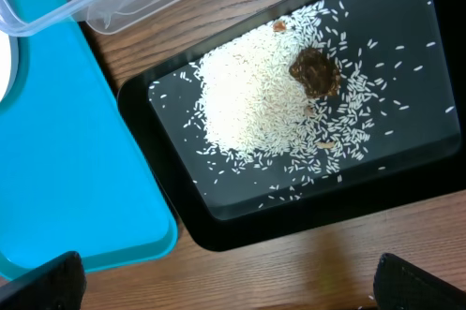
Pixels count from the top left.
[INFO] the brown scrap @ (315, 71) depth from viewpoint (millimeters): 238
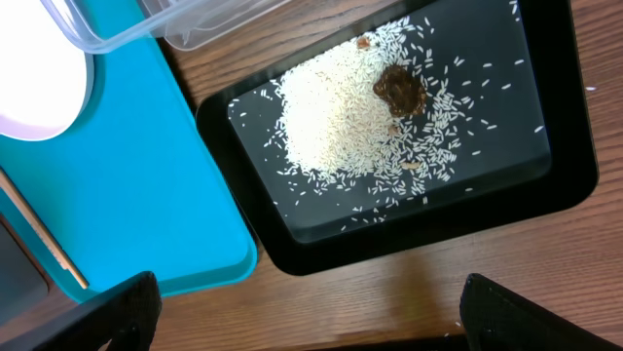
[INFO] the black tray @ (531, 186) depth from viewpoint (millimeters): 269
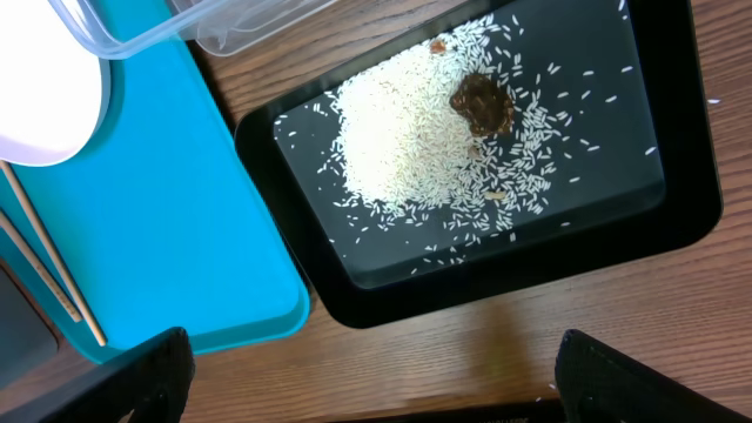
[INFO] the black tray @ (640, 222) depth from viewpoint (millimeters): 268
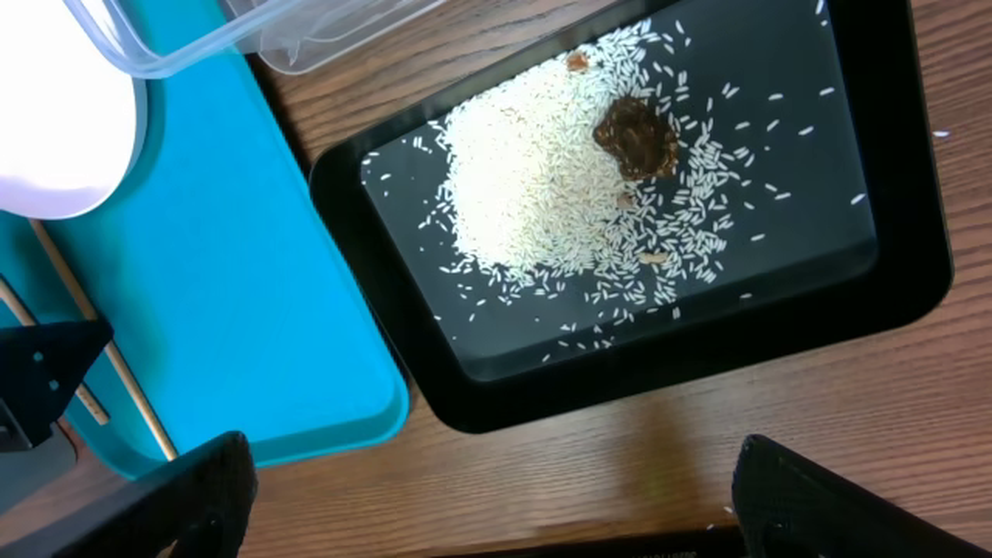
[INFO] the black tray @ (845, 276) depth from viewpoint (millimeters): 268
